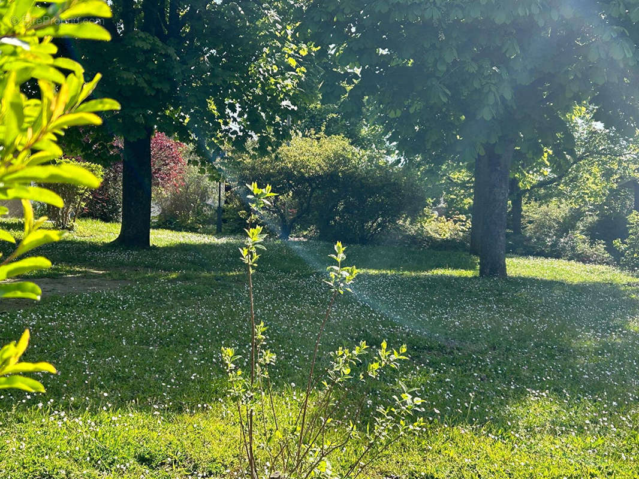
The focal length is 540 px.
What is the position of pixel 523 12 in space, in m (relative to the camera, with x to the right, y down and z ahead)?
(3.56, -3.98, 9.46)

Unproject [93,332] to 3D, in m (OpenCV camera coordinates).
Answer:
(-2.76, 1.14, 6.61)

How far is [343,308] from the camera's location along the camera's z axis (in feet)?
31.2

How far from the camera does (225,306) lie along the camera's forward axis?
28.4ft

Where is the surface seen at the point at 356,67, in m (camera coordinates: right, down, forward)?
(0.84, -3.88, 12.19)

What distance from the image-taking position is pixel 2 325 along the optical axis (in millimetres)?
6535

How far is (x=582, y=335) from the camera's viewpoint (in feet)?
29.0

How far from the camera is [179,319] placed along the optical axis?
7.64 m

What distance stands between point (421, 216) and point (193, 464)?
61.4 ft

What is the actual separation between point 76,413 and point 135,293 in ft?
16.6

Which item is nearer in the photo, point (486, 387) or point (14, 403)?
point (14, 403)

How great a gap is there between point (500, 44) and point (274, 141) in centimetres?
670

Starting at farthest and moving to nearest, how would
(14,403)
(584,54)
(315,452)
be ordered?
(584,54) → (14,403) → (315,452)

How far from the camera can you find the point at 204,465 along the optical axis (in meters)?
3.72

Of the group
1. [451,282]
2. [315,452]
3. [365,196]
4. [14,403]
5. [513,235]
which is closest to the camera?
[315,452]

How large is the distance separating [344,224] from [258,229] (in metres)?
18.6

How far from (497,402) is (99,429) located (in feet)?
12.6

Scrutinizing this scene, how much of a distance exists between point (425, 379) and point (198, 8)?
36.6 ft

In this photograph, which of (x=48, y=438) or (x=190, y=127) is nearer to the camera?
(x=48, y=438)

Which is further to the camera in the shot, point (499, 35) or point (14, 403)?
point (499, 35)

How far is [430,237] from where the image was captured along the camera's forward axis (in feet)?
73.0

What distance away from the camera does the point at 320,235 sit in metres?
21.7

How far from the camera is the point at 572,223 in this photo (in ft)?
99.3
